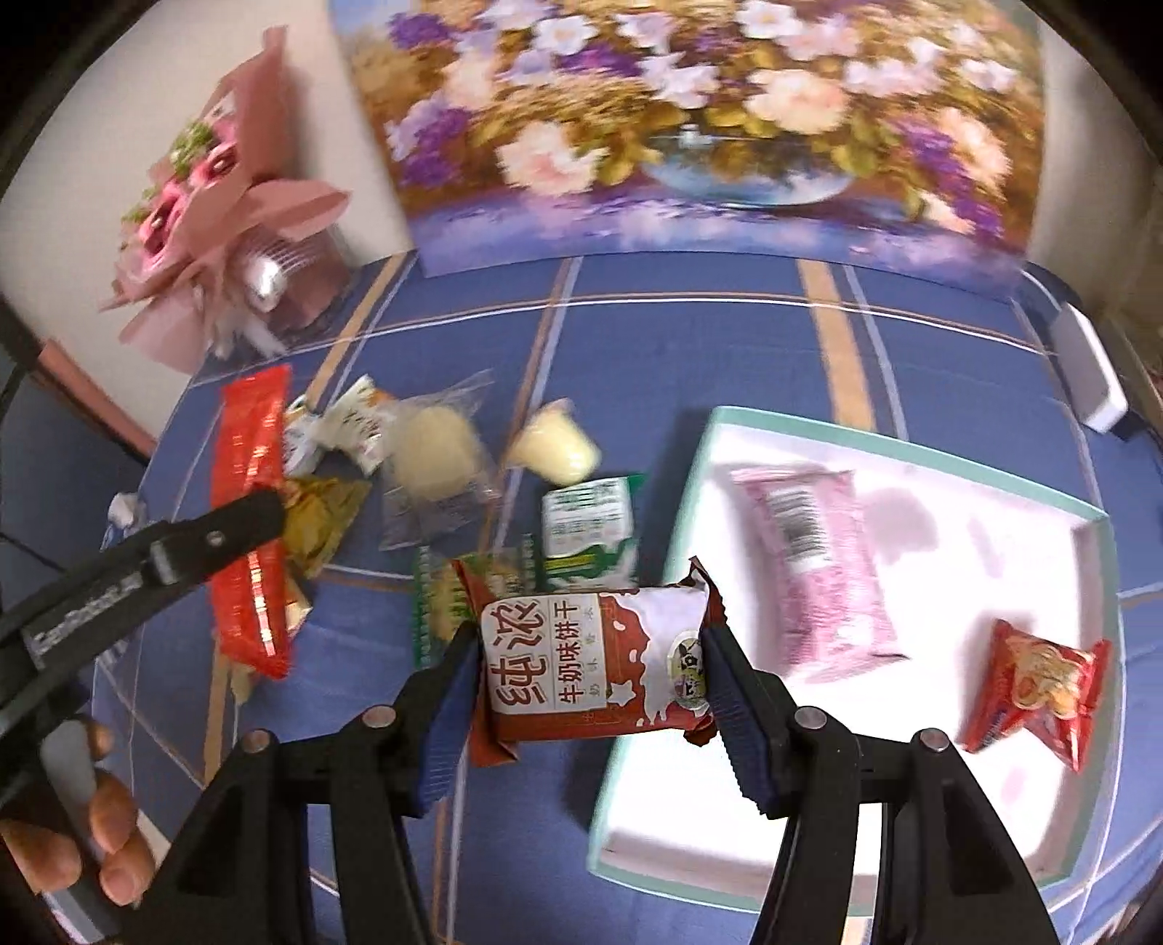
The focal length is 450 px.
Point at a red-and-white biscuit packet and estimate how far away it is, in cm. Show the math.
Position in the image: (595, 664)
Opposite edges: (483, 662), (699, 642)
Size in the image = √((699 − 483)² + (662 − 642)²) = 217 px
True size ≈ 5.5 cm
Distance from the camera = focal length × true size / size in the image = 450 × 5.5 / 217 = 11.4 cm
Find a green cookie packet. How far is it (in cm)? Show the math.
Position in the image: (587, 520)
Opposite edges: (542, 532), (635, 533)
Size in the image = √((635 − 542)² + (533 − 532)²) = 93 px
True size ≈ 4.4 cm
Distance from the camera = focal length × true size / size in the image = 450 × 4.4 / 93 = 21.3 cm
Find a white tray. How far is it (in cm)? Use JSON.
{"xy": [971, 543], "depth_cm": 18.2}
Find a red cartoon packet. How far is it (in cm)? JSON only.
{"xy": [248, 592], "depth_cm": 12.8}
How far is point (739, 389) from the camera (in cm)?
25.6
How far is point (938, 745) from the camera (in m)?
0.058
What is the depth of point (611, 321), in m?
0.301
